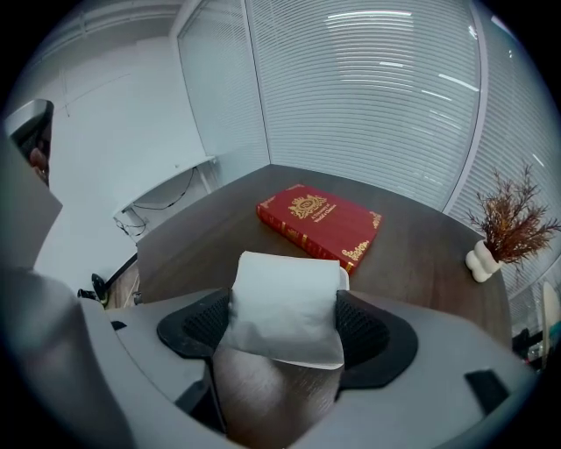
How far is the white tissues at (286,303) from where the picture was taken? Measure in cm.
8.4 cm.
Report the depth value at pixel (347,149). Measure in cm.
54.4 cm.
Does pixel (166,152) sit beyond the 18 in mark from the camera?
Yep.
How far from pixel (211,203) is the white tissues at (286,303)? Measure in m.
0.511 m.
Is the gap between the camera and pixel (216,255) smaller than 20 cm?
Nope.
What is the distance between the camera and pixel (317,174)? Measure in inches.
23.1 in.
